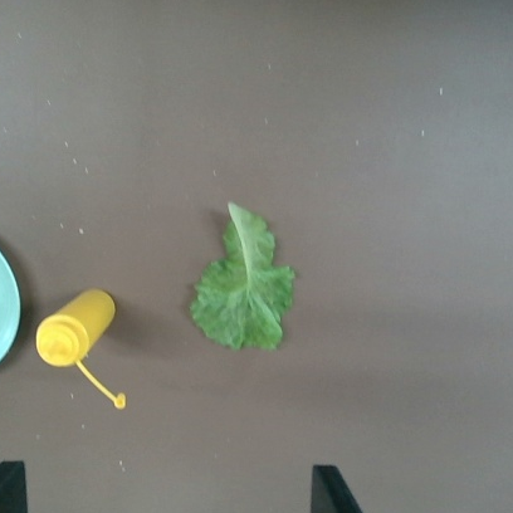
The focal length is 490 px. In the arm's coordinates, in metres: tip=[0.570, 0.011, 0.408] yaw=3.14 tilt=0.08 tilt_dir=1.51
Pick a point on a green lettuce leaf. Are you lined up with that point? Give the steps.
Green lettuce leaf: pixel (243, 291)
Where the gripper would land: (194, 280)
Error right in the picture ≈ 0.055 m
Error up in the picture ≈ -0.009 m
Picture right, in the arm's axes = (cos(yaw), sin(yaw)) = (cos(3.14), sin(3.14)) = (-1.000, 0.002)
Picture up, in the arm's axes = (-sin(yaw), cos(yaw)) = (-0.002, -1.000)
Move = error right × picture right + error up × picture up = 0.055 × (-1.000, 0.002) + (-0.009) × (-0.002, -1.000) = (-0.055, 0.009) m
Goal = tip + move = (0.570, 0.011) + (-0.055, 0.009) = (0.515, 0.020) m
Distance to move = √((-0.055)² + 0.009²) = 0.056 m
Lined up (within 0.02 m)? 0.056 ≥ 0.02, so no
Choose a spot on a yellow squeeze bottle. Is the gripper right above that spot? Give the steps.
Yellow squeeze bottle: pixel (77, 328)
Where the gripper would land: (194, 280)
Error right in the picture ≈ -0.103 m
Error up in the picture ≈ -0.019 m
Picture right, in the arm's axes = (cos(yaw), sin(yaw)) = (cos(3.14), sin(3.14)) = (-1.000, 0.002)
Picture up, in the arm's axes = (-sin(yaw), cos(yaw)) = (-0.002, -1.000)
Move = error right × picture right + error up × picture up = -0.103 × (-1.000, 0.002) + (-0.019) × (-0.002, -1.000) = (0.103, 0.019) m
Goal = tip + move = (0.570, 0.011) + (0.103, 0.019) = (0.673, 0.030) m
Distance to move = √(0.103² + 0.019²) = 0.105 m
Lined up (within 0.02 m)? 0.105 ≥ 0.02, so no
